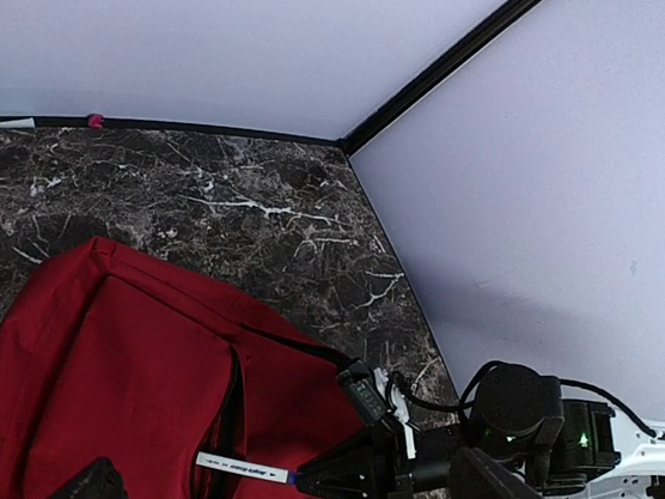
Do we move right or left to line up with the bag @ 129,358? For the bag @ 129,358, it's left.
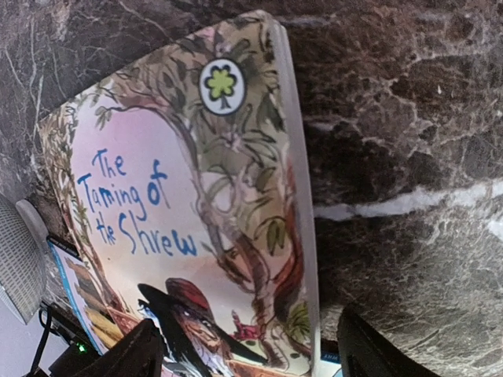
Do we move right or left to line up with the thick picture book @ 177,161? For the thick picture book @ 177,161, it's left.
